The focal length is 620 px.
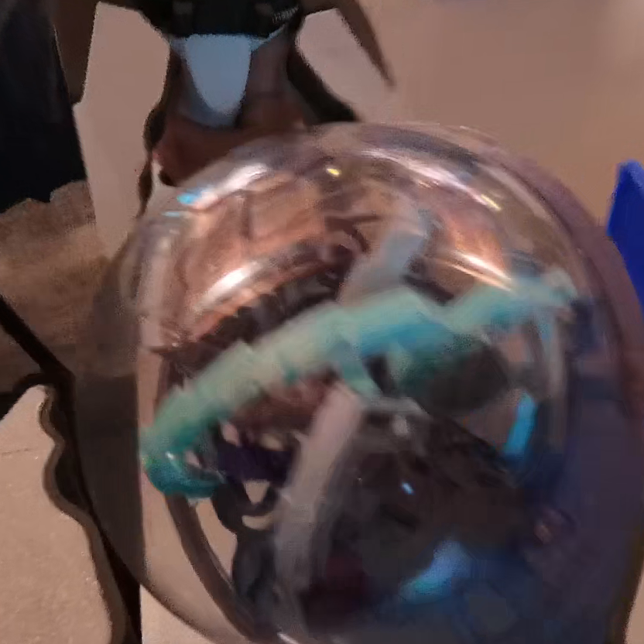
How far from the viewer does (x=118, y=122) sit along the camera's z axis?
22.2 cm

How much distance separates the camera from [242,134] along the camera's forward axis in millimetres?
287

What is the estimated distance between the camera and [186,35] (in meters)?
0.257

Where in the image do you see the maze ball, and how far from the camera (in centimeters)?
[375, 409], 11.9 centimeters

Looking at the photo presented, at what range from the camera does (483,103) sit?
0.431 metres

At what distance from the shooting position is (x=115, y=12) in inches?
9.38

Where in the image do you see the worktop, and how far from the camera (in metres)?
[632, 103], 0.393 metres

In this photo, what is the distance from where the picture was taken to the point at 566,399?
0.413ft

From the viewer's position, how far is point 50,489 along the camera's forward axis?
9.5 cm

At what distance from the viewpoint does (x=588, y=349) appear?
13.0 cm
